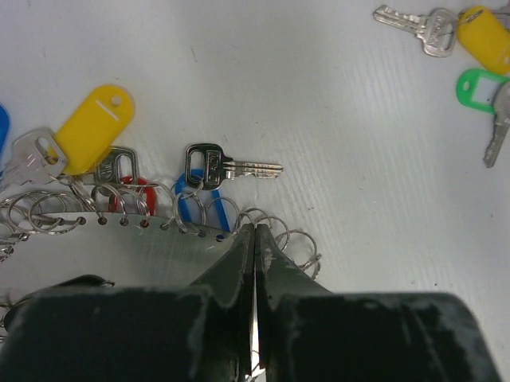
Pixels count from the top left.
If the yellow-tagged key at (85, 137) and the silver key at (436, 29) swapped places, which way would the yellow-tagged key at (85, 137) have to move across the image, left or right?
Right
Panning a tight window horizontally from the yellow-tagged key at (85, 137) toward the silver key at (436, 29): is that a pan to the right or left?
Right
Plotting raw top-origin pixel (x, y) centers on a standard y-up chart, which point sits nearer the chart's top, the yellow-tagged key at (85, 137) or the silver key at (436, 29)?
The yellow-tagged key
